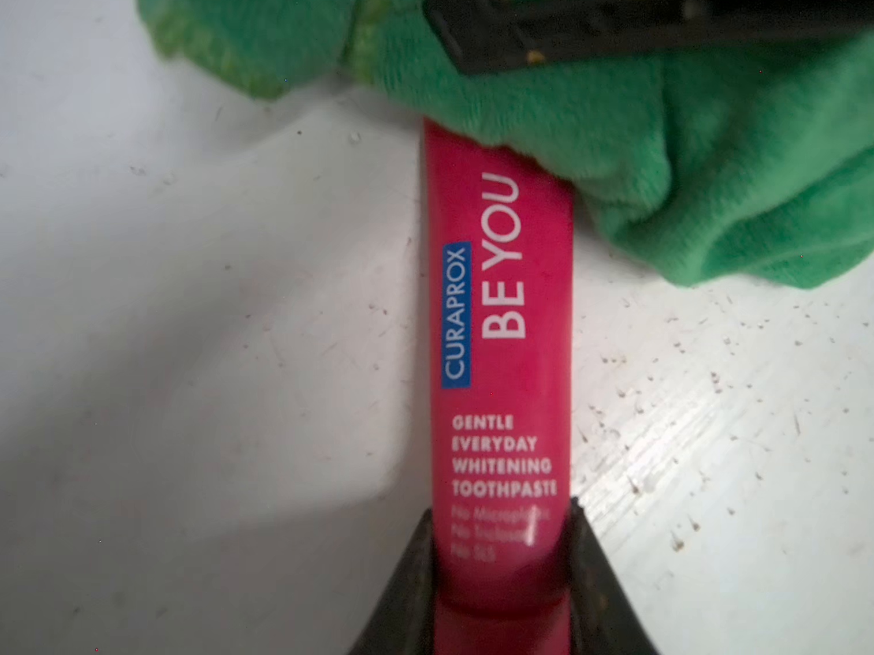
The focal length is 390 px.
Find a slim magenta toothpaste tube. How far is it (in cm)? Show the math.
Position in the image: (501, 354)
Edges: (430, 390), (571, 387)
Size in the image = √((571 − 430)² + (390 − 387)²) = 141 px
True size ≈ 3.3 cm
Depth = focal length × true size ÷ size in the image = 390 × 3.3 ÷ 141 = 9.1 cm
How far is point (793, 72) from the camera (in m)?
0.06
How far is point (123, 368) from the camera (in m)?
0.09
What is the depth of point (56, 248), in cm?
9.6
